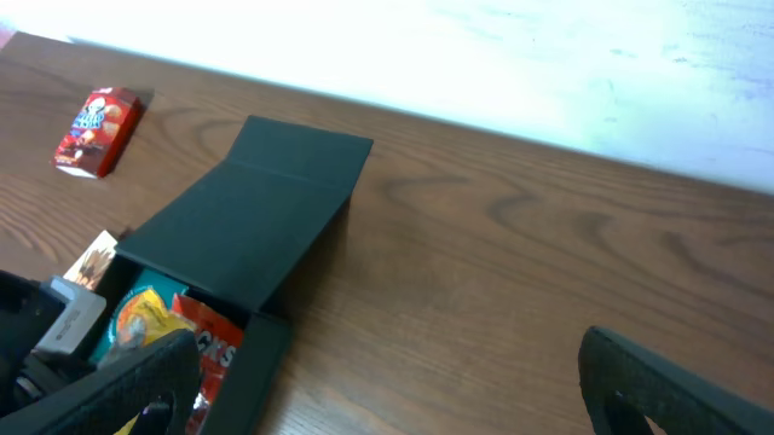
[request] left or right to line up w/ the lid located at x=226, y=239?
[reply] left
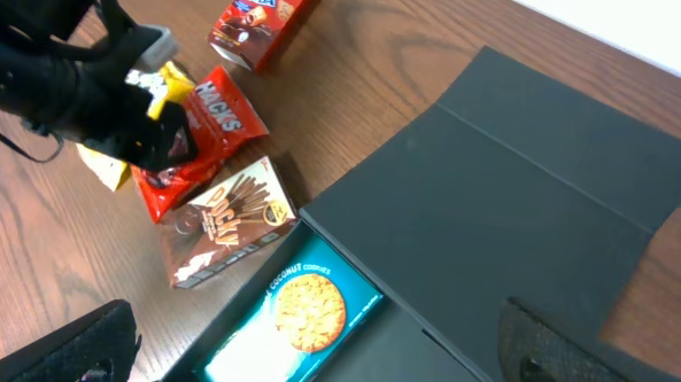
[request] left or right to line up w/ the red panda packet located at x=225, y=123?
[reply] left
